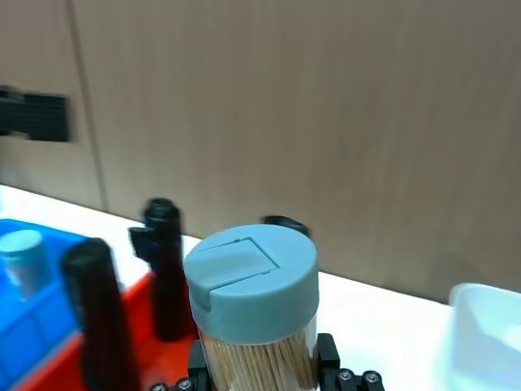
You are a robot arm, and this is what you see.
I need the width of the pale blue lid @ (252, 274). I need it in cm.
4.0 cm
